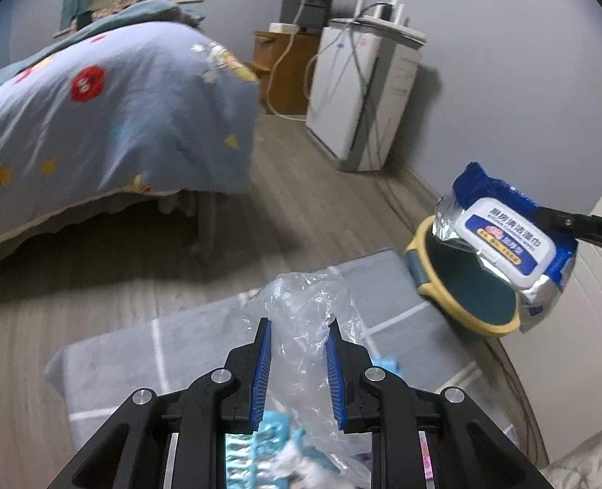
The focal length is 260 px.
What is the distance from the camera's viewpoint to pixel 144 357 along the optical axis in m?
0.242

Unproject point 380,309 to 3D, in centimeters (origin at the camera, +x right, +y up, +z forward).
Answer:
(10.7, -8.7, 33.8)

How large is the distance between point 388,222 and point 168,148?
69.9cm

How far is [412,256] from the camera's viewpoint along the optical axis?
0.383 metres

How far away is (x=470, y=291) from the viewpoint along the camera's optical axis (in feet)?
1.661

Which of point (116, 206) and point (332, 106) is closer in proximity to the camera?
point (116, 206)

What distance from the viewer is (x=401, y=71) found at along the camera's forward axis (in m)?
0.749

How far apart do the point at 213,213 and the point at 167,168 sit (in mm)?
189

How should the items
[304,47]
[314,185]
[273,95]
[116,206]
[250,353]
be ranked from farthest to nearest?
[273,95] > [304,47] > [314,185] > [116,206] > [250,353]

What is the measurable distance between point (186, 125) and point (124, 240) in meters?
0.411

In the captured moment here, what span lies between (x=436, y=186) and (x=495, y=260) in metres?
0.857

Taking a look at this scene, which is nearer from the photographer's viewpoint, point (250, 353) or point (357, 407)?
point (357, 407)

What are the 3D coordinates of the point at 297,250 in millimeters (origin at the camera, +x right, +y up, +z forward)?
(-9, -15, 704)

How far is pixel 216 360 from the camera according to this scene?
0.261 m

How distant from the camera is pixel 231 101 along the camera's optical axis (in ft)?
1.443

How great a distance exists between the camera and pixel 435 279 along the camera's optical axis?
34.3 cm

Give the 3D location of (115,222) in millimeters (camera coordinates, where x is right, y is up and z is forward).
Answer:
(-565, 76, 661)

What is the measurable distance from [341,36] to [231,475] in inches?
46.64

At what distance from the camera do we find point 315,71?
3.279 ft

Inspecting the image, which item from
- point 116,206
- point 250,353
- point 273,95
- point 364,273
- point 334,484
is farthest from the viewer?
point 273,95

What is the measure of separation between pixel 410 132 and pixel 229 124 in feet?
2.665

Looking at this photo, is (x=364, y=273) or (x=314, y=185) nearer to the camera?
(x=364, y=273)

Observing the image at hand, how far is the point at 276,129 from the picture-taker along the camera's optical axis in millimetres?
1229
